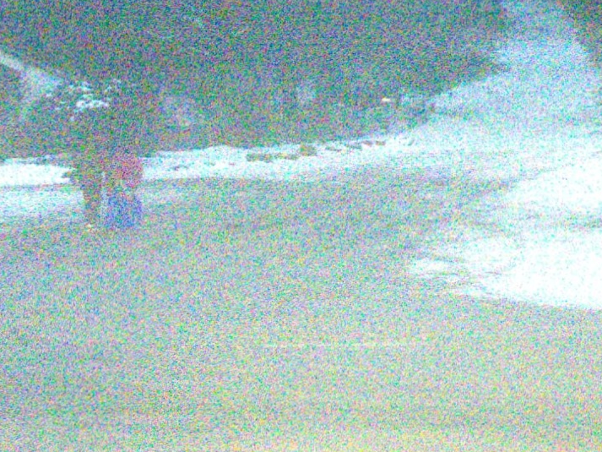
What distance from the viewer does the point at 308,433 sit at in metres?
13.6

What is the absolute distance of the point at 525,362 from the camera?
17640mm

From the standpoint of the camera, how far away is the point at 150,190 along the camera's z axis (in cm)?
3986

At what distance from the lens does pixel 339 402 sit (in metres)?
15.1

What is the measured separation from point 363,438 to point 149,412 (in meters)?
1.24

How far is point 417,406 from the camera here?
49.1 ft

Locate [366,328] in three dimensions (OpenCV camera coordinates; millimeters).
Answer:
(461, 708, 20220)

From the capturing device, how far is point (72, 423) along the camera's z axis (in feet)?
45.8

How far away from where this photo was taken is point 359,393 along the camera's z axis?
15.4 meters

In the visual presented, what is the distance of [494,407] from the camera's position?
15.0 metres

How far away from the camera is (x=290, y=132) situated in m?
76.8

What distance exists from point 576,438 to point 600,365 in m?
3.58

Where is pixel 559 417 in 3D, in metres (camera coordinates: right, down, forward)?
(1.23, 0.91, 13.80)

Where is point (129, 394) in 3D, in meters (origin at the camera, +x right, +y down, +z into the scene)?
(-0.91, 0.89, 15.37)
